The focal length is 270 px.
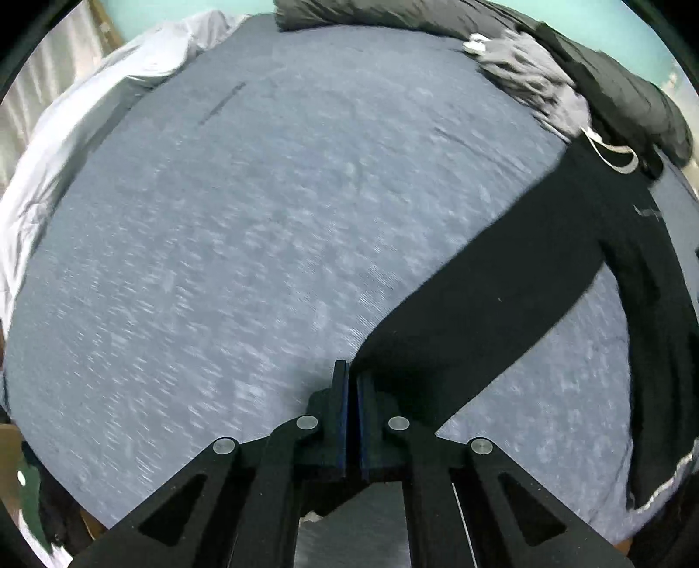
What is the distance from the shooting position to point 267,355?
179 mm

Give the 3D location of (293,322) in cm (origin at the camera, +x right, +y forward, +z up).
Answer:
(-4.2, 18.9, -1.7)

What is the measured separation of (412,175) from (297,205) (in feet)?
0.379

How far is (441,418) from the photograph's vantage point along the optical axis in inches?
6.05

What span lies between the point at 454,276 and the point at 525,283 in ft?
0.216

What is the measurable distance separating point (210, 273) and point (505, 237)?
248mm

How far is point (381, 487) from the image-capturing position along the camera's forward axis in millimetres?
145

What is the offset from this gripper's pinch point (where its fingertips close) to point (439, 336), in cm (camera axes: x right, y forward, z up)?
(5.6, 3.2, 1.0)

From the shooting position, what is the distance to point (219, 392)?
0.162 m

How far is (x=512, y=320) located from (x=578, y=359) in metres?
0.105

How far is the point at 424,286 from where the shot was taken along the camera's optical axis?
0.623 feet

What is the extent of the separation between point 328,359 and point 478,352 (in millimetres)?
102

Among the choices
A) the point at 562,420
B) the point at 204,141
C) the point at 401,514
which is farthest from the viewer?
the point at 204,141

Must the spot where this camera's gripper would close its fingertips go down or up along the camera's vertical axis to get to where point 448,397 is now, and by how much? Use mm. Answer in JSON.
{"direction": "down", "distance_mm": 28}

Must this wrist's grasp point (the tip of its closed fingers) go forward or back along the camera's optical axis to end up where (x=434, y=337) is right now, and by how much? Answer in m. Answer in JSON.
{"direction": "forward", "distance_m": 0.032}

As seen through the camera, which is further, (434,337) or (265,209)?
(265,209)

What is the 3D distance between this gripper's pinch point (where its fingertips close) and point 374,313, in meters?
0.069

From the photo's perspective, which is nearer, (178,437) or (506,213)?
(178,437)

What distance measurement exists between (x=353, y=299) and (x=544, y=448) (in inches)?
7.96

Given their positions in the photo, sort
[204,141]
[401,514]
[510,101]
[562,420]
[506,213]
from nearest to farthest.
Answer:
[401,514] < [562,420] < [506,213] < [204,141] < [510,101]

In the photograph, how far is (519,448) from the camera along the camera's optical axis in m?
0.154

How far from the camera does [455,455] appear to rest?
64 millimetres

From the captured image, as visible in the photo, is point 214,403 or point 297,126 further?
point 297,126

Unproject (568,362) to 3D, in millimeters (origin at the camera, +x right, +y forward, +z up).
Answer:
(198, 182, -59)

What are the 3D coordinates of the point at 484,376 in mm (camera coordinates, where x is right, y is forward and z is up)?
(91, 163, -54)

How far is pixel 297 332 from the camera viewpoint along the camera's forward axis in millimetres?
186

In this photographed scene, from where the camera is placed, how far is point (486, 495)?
4.5 cm
